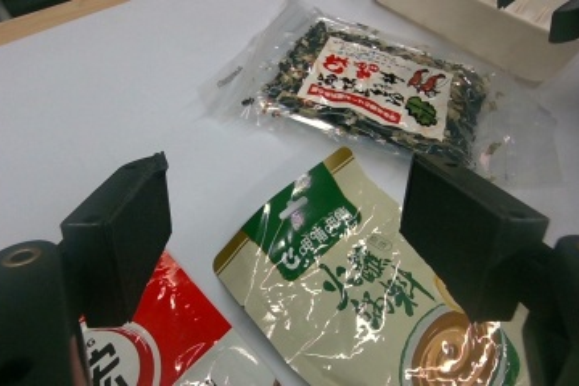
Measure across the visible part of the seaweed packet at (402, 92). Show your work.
True size ≈ 28.5 cm
Edge pixels: (242, 54), (550, 127)
Apparent size = √((550 − 242)² + (127 − 54)²) = 317 px
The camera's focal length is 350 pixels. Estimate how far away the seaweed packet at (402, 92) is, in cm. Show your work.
Distance = focal length × true size / apparent size = 350 × 28.5 / 317 = 31.5 cm
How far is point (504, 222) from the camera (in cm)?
7.2
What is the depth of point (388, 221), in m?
0.239
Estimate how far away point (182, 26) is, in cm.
35.8
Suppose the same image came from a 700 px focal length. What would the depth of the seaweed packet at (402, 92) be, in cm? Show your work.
Distance = focal length × true size / apparent size = 700 × 28.5 / 317 = 62.9 cm
